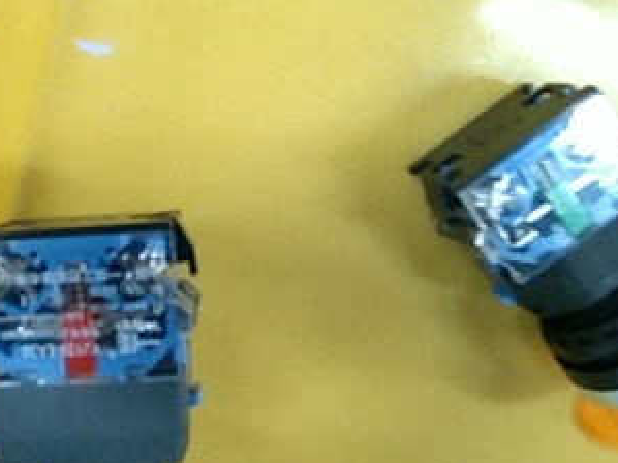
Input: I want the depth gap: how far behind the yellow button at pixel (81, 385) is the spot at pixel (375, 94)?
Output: How much farther the spot at pixel (375, 94) is than the yellow button at pixel (81, 385) from the camera: 6.0cm.
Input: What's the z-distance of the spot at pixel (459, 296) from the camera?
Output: The spot at pixel (459, 296) lies at roughly 20.1cm from the camera.
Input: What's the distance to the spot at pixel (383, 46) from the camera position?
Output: The spot at pixel (383, 46) is at a depth of 18.1cm.
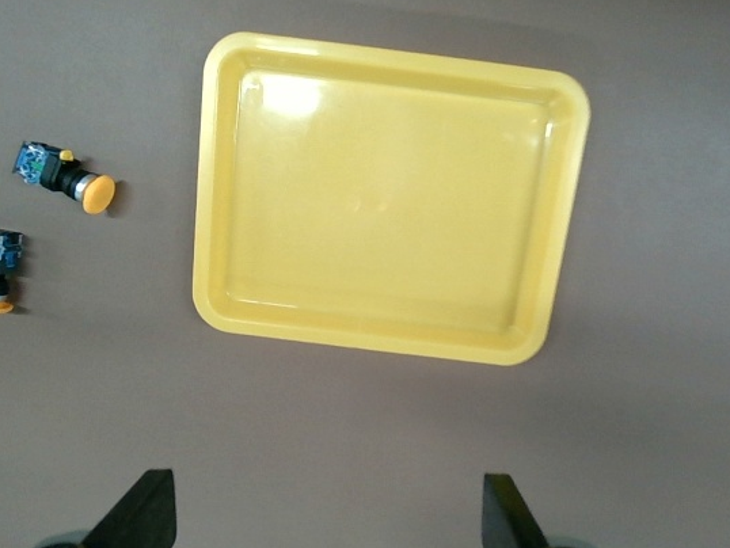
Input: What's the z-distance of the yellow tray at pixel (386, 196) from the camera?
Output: The yellow tray at pixel (386, 196) lies at roughly 49.6cm from the camera.
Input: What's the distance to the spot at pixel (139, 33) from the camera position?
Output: The spot at pixel (139, 33) is at a depth of 47.9cm.
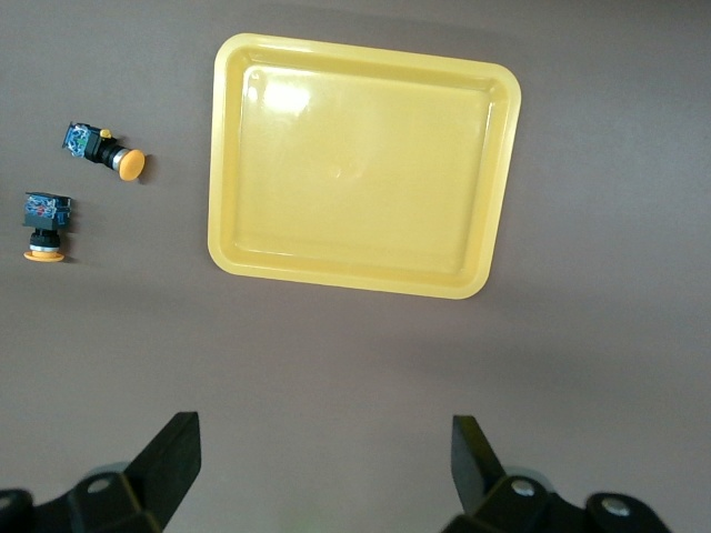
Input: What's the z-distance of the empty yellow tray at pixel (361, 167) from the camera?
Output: The empty yellow tray at pixel (361, 167) lies at roughly 50.8cm from the camera.
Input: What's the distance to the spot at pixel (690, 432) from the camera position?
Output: The spot at pixel (690, 432) is at a depth of 58.1cm.
